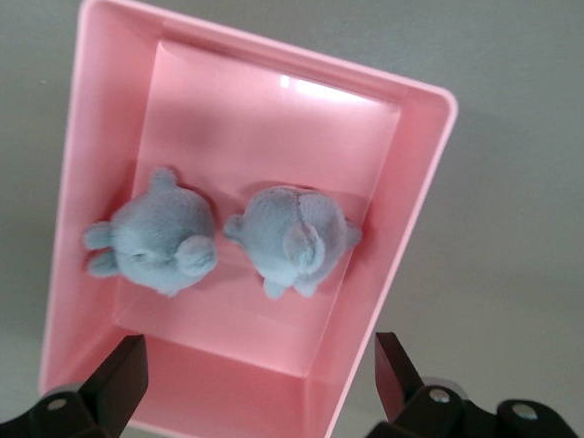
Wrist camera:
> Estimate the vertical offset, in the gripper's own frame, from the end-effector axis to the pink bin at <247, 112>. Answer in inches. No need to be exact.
up: 5 inches
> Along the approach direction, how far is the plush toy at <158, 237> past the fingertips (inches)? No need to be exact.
roughly 6 inches
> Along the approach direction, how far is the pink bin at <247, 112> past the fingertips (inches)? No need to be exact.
roughly 8 inches
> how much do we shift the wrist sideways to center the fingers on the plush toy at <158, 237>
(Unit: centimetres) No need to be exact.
left: 9 centimetres
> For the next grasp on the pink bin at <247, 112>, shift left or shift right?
left
